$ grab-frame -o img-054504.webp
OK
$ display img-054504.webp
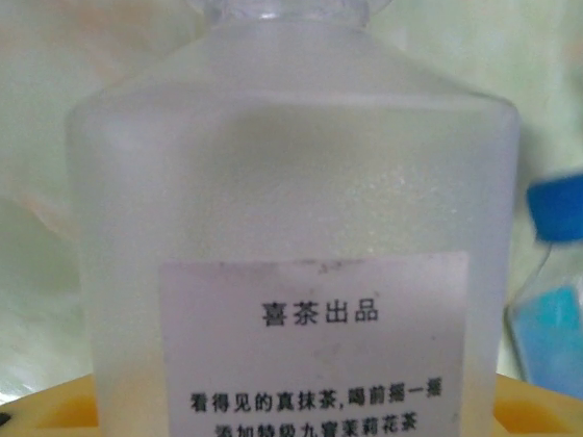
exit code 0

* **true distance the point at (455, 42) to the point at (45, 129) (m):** 0.163
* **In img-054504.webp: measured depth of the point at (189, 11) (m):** 0.145
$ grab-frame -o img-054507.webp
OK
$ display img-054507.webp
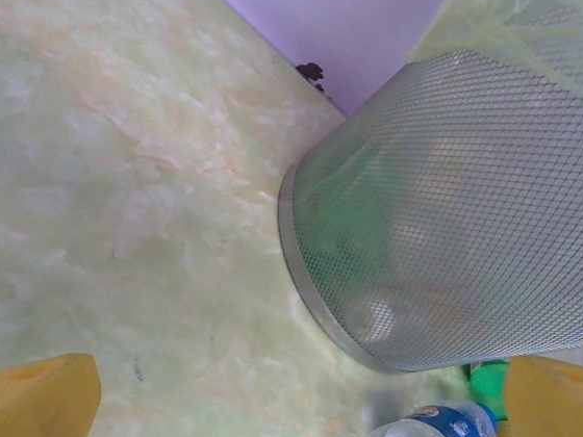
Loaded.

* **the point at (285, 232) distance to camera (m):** 0.305
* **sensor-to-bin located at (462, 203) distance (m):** 0.208
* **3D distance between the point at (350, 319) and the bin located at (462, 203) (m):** 0.116
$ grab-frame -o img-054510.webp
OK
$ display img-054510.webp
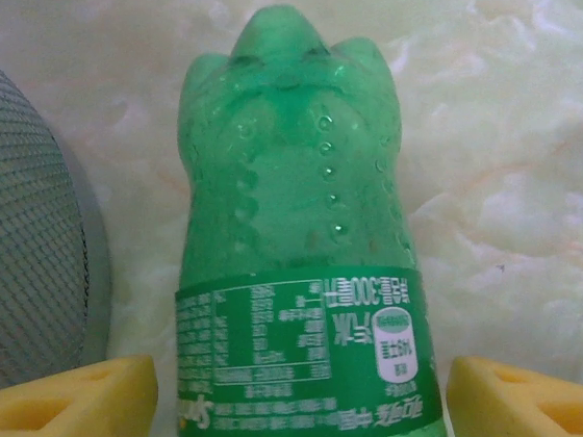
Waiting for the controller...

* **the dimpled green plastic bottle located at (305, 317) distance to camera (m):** 0.075
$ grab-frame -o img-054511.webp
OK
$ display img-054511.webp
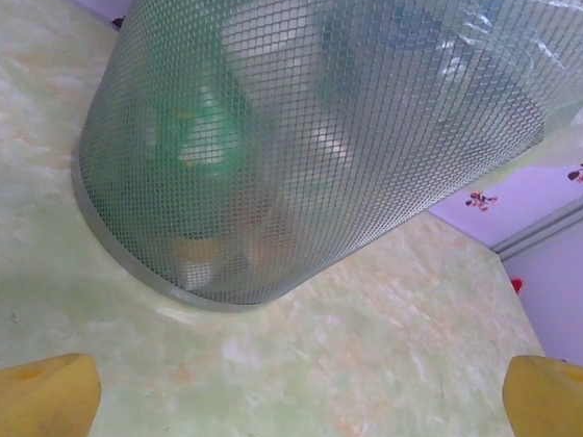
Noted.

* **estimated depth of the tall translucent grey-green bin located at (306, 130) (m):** 0.191
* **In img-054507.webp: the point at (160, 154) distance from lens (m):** 0.268
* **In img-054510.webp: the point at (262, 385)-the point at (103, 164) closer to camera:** point at (262, 385)
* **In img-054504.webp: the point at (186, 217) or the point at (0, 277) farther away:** point at (0, 277)
